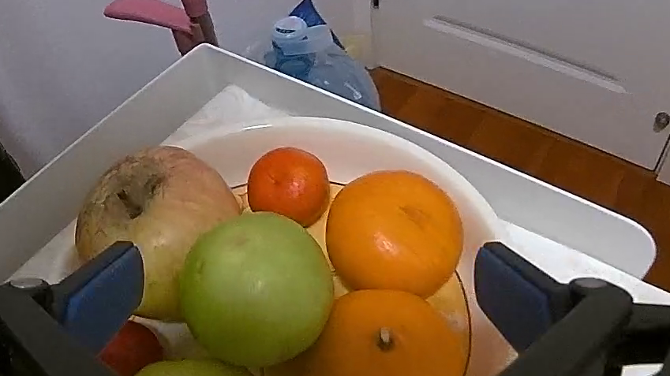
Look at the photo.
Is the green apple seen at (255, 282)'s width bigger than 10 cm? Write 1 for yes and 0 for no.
0
